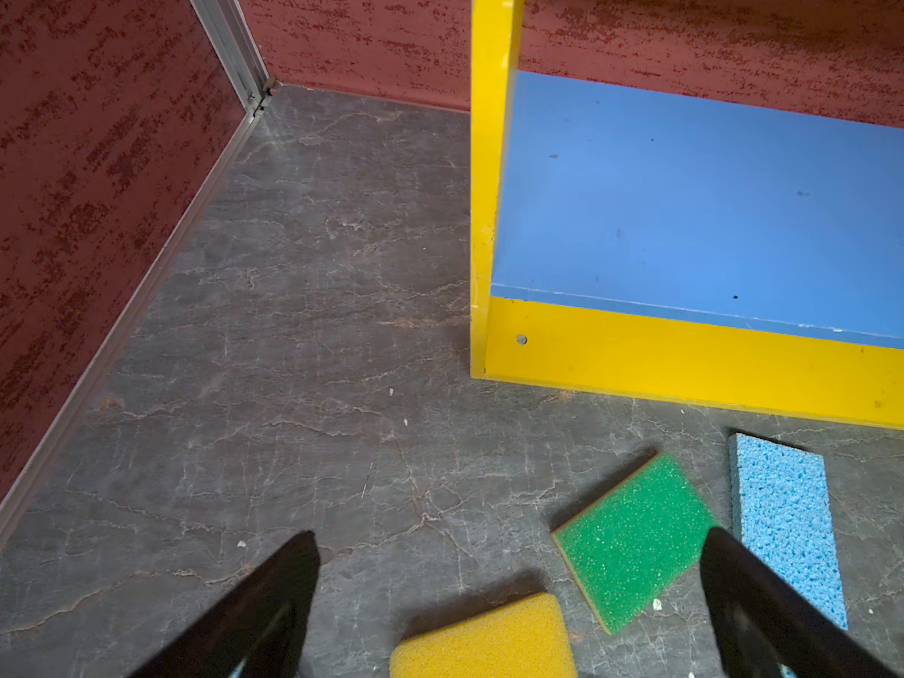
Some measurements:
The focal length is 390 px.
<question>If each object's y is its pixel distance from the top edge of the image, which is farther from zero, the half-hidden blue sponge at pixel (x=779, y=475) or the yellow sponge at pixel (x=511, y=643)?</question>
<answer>The yellow sponge.</answer>
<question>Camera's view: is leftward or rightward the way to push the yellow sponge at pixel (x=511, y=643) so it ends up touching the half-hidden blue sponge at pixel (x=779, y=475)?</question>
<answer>Rightward.</answer>
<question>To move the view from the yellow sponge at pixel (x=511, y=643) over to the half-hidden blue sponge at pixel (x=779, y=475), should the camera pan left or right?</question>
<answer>Right.</answer>
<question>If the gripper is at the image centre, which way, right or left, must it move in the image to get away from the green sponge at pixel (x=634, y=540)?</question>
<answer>Left.</answer>
